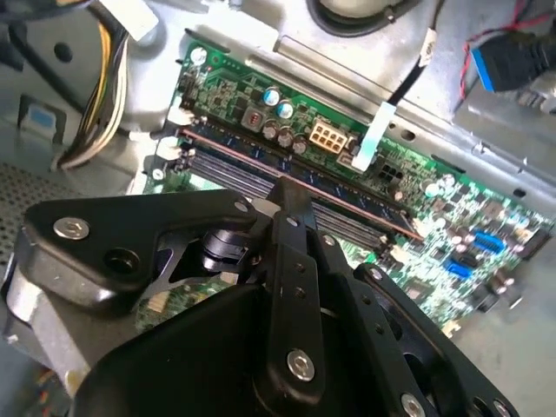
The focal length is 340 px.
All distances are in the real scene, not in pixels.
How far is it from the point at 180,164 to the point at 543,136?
6.75 inches

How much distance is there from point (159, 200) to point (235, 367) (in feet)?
0.162

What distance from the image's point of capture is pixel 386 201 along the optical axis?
207 millimetres

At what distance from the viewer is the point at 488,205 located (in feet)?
0.684

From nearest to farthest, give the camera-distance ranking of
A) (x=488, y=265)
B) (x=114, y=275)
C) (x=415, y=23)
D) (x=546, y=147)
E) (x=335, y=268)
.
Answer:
(x=114, y=275)
(x=335, y=268)
(x=546, y=147)
(x=415, y=23)
(x=488, y=265)

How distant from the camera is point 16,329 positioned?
73mm

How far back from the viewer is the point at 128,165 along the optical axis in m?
0.217

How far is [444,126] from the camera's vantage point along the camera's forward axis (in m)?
0.204

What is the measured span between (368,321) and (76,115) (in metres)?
0.204

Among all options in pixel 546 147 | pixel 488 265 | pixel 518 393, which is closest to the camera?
pixel 546 147

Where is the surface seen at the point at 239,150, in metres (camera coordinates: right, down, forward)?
(-0.019, -0.028, 0.170)

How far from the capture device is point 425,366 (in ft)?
0.302

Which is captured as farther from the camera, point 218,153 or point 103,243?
point 218,153

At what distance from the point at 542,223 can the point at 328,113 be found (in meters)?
0.154

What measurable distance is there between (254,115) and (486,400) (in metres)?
0.154

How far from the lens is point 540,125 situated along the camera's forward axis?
135 mm

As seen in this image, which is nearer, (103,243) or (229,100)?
(103,243)

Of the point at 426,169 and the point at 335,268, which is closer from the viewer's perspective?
the point at 335,268

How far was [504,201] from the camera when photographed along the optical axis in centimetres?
21.0

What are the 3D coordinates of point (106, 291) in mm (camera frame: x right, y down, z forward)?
(-31, 15, 63)

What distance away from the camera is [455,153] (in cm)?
20.8

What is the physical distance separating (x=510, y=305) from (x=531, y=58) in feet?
0.533

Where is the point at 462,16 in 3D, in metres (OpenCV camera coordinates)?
(0.097, -0.100, 0.178)
